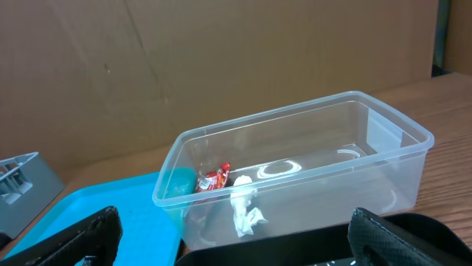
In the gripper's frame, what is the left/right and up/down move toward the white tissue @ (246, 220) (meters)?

0.015 meters to the right / 0.145 meters down

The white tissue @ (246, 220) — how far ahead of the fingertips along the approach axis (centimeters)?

about 14.6 centimeters

